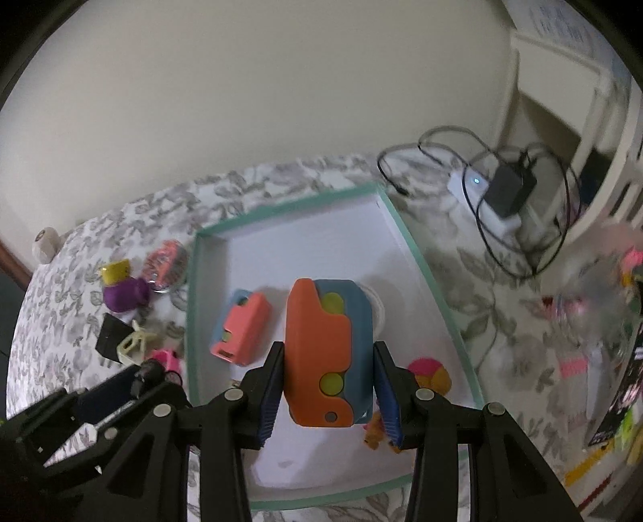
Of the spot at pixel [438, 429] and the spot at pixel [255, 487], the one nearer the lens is the spot at pixel [438, 429].
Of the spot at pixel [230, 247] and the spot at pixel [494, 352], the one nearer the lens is the spot at pixel [494, 352].
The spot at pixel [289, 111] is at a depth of 0.33 m.
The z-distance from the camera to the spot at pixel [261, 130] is 0.35 m.
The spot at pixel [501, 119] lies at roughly 0.29 m from the camera.
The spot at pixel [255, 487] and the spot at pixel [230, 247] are 0.26 m apart.
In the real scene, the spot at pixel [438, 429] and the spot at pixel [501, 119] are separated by 0.50 m, point to point.
